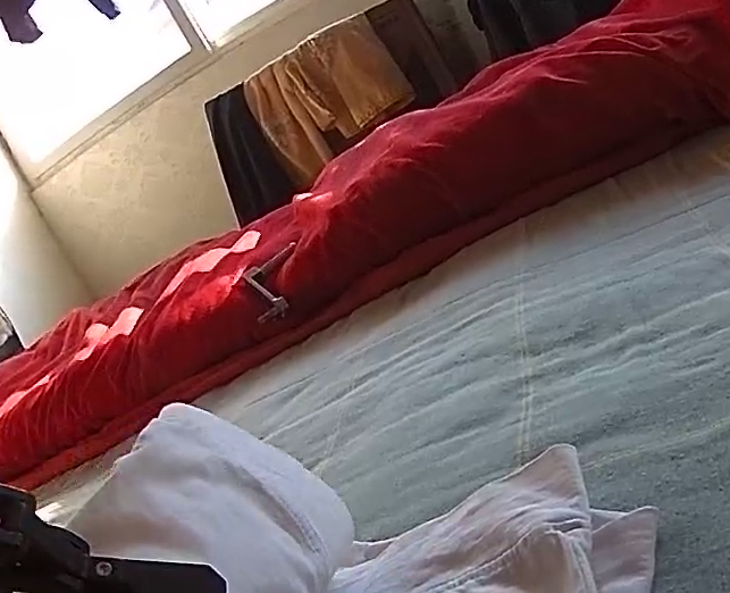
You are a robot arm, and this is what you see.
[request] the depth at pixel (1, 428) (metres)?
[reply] 1.152 m
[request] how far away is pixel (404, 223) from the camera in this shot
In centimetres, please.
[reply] 93.7 cm
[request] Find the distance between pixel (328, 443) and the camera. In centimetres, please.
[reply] 60.9 cm
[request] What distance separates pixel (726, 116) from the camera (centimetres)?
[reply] 82.6 cm
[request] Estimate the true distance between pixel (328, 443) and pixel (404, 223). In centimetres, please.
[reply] 38.4 cm
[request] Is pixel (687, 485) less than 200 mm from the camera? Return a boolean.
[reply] false
